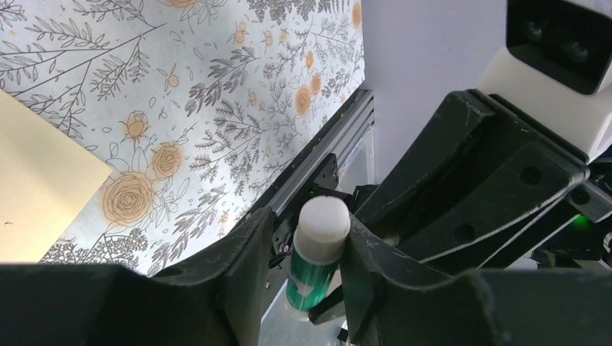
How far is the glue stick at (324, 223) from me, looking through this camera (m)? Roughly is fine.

0.11

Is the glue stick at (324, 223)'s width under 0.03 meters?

yes

